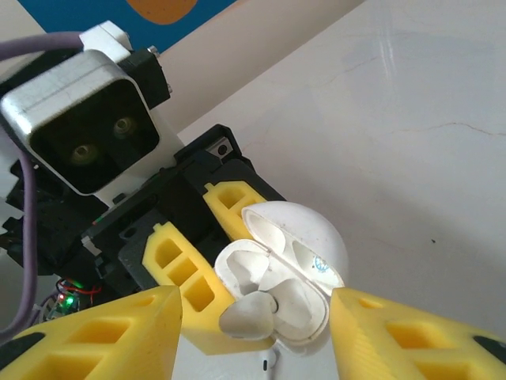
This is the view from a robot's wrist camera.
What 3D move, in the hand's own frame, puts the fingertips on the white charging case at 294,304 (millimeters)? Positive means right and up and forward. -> (+13, -8, +6)
